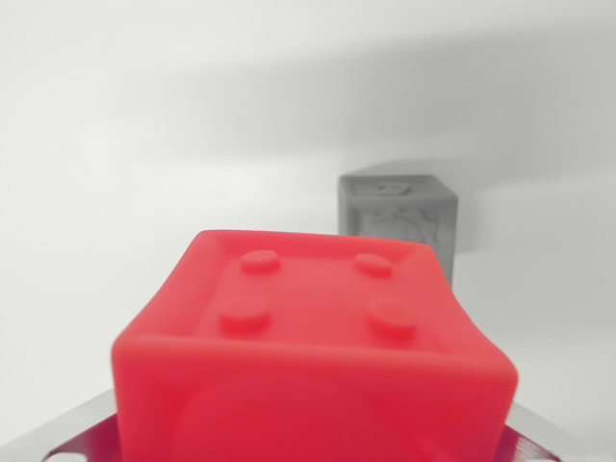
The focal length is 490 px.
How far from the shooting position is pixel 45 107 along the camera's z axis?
0.275 m

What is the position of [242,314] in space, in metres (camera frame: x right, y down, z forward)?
(-0.010, 0.012, 0.070)

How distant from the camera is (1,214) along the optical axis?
11.53 inches

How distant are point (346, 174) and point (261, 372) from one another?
226mm

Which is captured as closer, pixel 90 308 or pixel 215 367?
pixel 215 367

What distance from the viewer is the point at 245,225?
0.294 meters

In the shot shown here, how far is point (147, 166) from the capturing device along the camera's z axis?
28.4 cm

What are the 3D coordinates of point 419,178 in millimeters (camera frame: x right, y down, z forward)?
(60, -31, 279)

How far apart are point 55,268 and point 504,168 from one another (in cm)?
27.6

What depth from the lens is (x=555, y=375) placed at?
321mm

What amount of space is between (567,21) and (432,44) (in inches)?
2.79

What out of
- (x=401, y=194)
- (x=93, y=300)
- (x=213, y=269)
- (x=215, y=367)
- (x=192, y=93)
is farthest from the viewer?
(x=93, y=300)

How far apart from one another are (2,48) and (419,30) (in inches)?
8.86

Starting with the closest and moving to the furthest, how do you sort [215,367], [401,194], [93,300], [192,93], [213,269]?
[215,367] < [213,269] < [401,194] < [192,93] < [93,300]

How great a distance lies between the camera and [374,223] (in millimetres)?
240

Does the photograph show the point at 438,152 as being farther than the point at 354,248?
Yes

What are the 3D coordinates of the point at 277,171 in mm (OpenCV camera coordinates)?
(-22, -35, 284)

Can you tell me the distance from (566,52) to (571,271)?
12.8cm

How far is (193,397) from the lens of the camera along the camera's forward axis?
6.7 cm

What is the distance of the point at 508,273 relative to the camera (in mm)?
301

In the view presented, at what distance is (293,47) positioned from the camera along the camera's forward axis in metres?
0.264

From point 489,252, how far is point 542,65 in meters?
0.108

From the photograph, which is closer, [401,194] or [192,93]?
[401,194]
